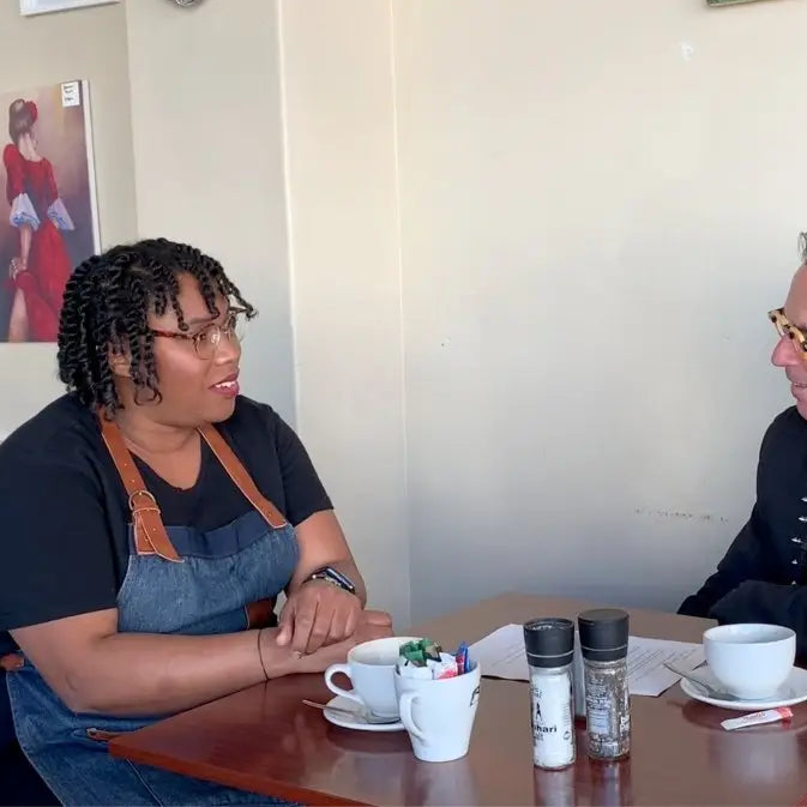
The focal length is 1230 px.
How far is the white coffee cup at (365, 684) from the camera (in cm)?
139.8
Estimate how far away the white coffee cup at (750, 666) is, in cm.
140.7
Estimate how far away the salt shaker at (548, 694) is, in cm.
124.5
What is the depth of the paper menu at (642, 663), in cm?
165.3
